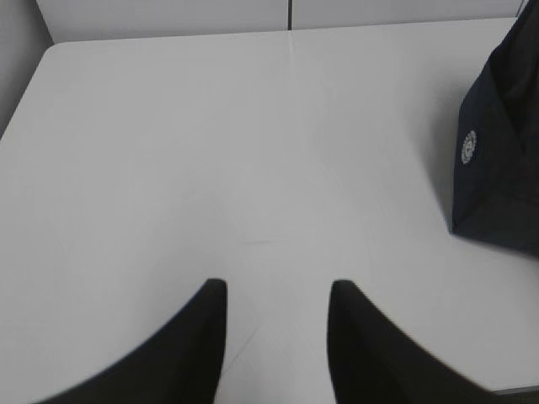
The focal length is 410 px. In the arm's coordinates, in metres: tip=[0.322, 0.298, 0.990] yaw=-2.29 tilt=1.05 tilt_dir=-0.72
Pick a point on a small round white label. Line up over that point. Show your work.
Small round white label: at (469, 147)
Going straight down, the gripper lands: below the image
Error right in the image ≈ 0.196 m
Error up in the image ≈ 0.250 m
Image right, in the arm's axes = (cos(yaw), sin(yaw)) = (cos(-2.29), sin(-2.29)) = (-0.659, -0.752)
Image up, in the arm's axes = (-sin(yaw), cos(yaw)) = (0.752, -0.659)
Move = error right · image right + error up · image up = 0.196 · (-0.659, -0.752) + 0.250 · (0.752, -0.659) = (0.059, -0.312) m
Target = tip + move = (0.322, 0.298) + (0.059, -0.312) = (0.381, -0.014) m
Distance to move = √(0.059² + (-0.312)²) = 0.318 m
Lined up before moving (within 0.02 m)? 0.318 ≥ 0.02, so no
